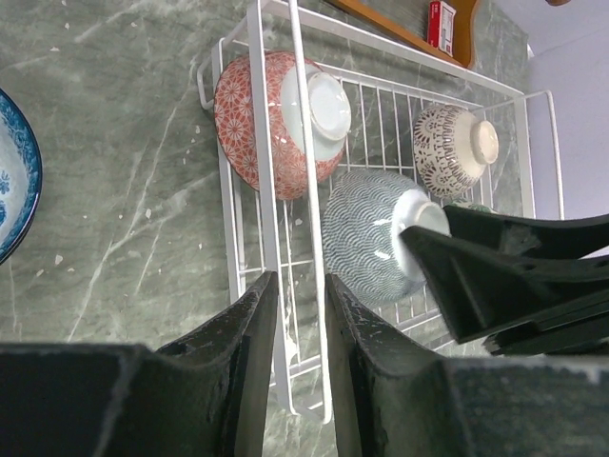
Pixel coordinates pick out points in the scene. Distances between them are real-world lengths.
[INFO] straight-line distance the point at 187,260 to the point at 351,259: 13 cm
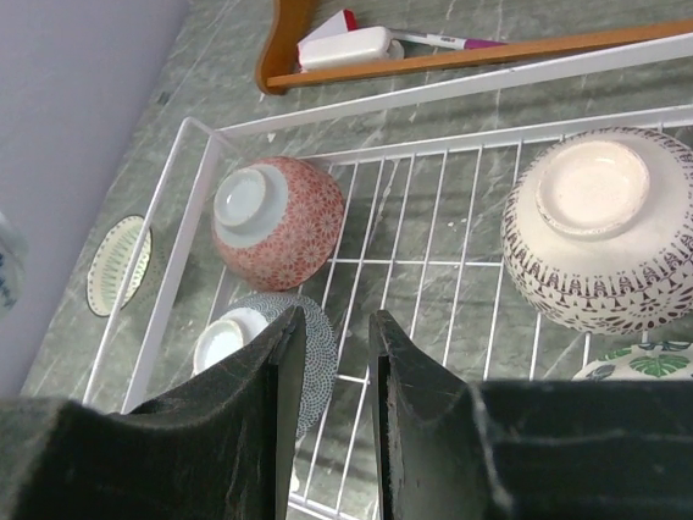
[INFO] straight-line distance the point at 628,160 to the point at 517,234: 6 cm
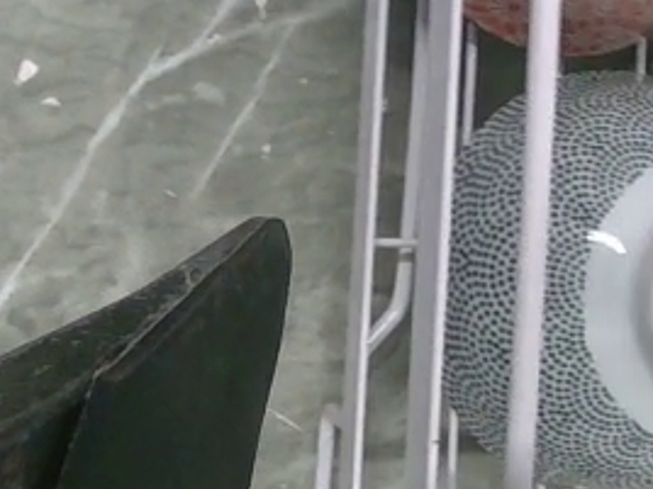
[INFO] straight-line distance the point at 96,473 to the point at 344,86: 21 cm
